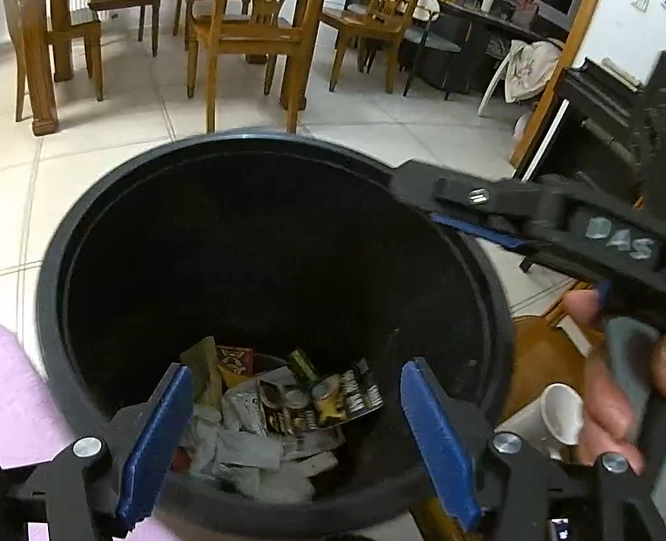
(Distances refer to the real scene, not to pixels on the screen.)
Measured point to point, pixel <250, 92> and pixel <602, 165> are 1.88 m apart.
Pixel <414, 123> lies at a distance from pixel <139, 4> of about 1.98 m.
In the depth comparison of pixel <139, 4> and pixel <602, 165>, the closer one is pixel <602, 165>.
